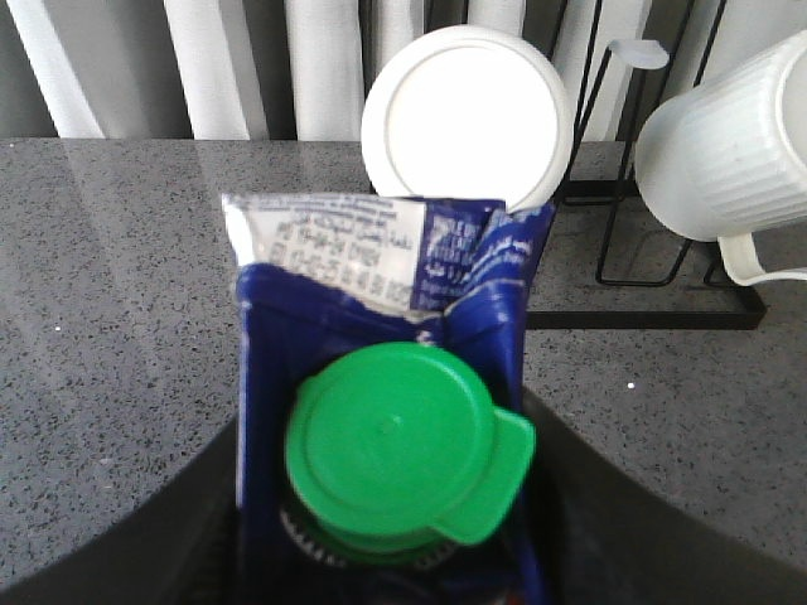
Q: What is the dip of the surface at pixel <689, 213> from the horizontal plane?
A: Roughly 65°
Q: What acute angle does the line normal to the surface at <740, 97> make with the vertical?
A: Roughly 73°
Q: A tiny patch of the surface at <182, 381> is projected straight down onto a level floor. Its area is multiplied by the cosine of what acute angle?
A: Roughly 0°
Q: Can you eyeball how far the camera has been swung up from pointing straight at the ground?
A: Roughly 44°
